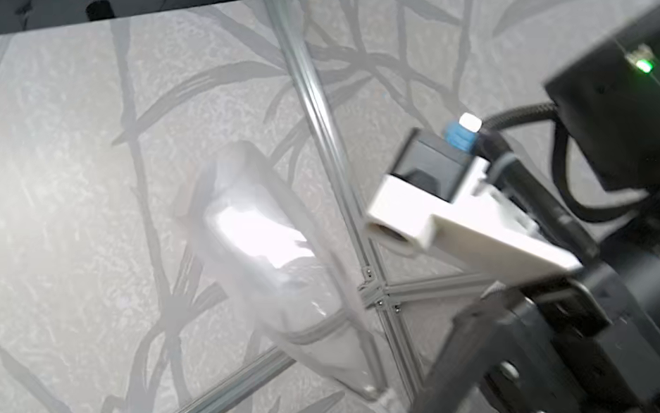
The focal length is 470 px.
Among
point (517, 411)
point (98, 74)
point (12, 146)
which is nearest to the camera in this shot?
point (517, 411)

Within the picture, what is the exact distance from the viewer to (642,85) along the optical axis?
0.225m

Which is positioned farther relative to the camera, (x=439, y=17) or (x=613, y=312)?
(x=439, y=17)

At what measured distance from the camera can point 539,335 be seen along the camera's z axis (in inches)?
7.96

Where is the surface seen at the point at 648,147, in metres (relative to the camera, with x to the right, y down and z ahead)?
(0.129, -0.020, 0.229)

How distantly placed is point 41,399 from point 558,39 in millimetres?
787

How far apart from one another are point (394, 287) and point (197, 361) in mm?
417

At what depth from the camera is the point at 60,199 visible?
617mm

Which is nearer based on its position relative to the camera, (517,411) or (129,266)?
(517,411)

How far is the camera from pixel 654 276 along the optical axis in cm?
21.6

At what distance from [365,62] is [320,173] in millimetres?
199

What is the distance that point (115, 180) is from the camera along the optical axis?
675mm

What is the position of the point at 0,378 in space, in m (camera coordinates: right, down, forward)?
(-0.415, 0.199, 0.515)

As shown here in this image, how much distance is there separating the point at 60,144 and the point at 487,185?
0.608 metres

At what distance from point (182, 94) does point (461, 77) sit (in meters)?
0.429

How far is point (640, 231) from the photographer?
23.2 centimetres

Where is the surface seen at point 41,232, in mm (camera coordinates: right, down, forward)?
(-391, 30, 590)

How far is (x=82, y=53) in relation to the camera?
0.685m

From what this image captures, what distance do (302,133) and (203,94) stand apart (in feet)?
0.690

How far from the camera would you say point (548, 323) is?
208 mm

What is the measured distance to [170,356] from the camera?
671 mm

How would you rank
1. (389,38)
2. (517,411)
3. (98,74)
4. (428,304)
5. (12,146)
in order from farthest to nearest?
(428,304) → (389,38) → (98,74) → (12,146) → (517,411)

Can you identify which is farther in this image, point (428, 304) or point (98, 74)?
point (428, 304)
